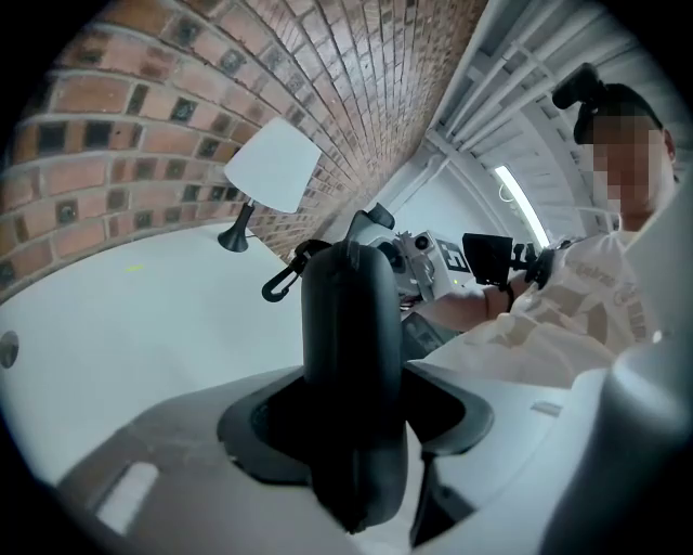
Let me know the depth of the spot at pixel (x=276, y=311). [centimeters] Around 40.3 centimetres
Please tell me the depth of the spot at pixel (x=374, y=173) as seen from the camera. [centimeters] Around 154.2 centimetres
what depth is the spot at pixel (x=336, y=326) at
[centimeters] Around 8.1 centimetres
How far from the spot at pixel (x=383, y=167) is the spot at pixel (x=336, y=326) in centimeters? Around 206.1 centimetres
camera distance: the spot at pixel (x=386, y=285) less than the spot at pixel (x=217, y=339)? Yes
Given the spot at pixel (x=348, y=188) and the spot at pixel (x=383, y=167), return the one farther from the camera. The spot at pixel (x=383, y=167)
